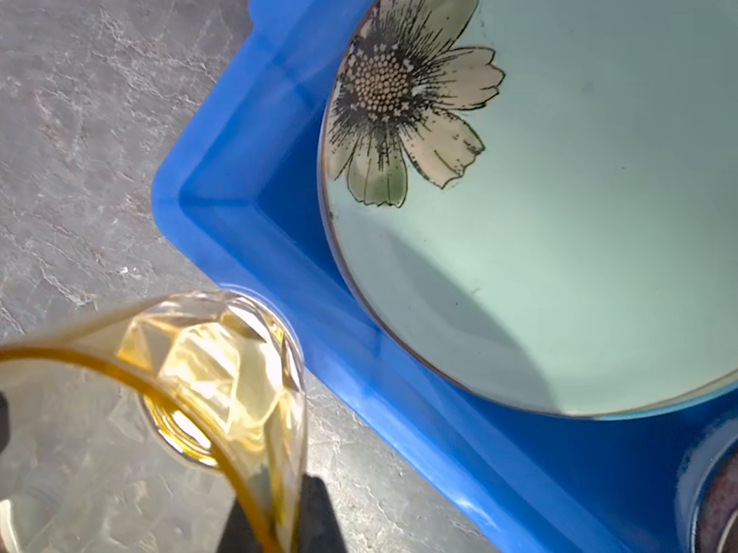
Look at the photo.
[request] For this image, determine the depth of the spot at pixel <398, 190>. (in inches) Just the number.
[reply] 8.8
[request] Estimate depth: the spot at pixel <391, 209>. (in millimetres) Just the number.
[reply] 225
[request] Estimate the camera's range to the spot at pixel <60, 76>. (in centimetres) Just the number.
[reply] 25.3
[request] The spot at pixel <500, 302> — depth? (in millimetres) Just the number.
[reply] 229
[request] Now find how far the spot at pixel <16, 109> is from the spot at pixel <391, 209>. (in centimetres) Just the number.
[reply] 24.4
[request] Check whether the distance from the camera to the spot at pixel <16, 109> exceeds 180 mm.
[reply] Yes
